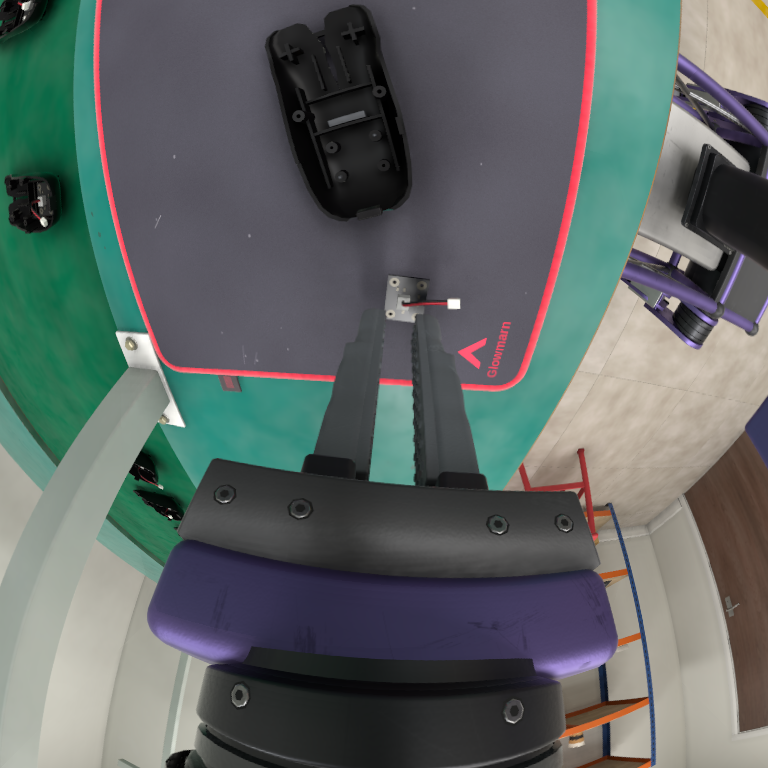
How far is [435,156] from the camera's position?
0.406 ft

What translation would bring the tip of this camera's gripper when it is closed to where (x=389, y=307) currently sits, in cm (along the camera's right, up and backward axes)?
(-0.5, 1.2, -1.0)

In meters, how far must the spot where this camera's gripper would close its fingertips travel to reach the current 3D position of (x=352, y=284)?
0.034

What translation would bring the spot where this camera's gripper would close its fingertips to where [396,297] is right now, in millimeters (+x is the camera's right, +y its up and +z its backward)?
(-1, 17, -6)

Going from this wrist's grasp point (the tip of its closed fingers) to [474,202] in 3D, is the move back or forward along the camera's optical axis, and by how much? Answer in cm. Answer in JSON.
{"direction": "back", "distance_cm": 2.9}

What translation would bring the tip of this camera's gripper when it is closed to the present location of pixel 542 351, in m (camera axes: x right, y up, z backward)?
(0.091, -0.008, -0.026)

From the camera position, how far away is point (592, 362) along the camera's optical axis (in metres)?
1.083

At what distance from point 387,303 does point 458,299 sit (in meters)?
0.043

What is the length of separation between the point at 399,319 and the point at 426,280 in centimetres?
2.7

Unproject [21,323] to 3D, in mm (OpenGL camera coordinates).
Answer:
(-397, 66, -208)

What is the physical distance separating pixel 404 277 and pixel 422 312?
2.3 cm

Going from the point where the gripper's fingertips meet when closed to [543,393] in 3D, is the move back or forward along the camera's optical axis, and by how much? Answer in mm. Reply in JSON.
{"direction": "forward", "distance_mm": 49}

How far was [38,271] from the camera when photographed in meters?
0.171

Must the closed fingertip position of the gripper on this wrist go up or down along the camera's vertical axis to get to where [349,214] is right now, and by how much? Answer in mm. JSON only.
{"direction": "up", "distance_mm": 43}

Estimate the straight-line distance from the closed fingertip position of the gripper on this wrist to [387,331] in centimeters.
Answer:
2.3

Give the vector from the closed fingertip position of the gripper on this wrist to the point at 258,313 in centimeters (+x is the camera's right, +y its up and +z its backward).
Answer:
(-8.1, 1.2, -1.8)

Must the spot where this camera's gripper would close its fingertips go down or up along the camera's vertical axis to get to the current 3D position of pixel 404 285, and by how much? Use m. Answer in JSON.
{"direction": "up", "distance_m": 0.022}

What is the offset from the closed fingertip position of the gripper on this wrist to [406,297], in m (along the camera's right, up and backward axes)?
(0.004, 0.016, -0.002)

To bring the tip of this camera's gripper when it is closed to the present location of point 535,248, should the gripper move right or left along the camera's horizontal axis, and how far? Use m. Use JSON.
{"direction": "right", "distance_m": 0.069}

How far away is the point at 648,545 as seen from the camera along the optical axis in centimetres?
195.7
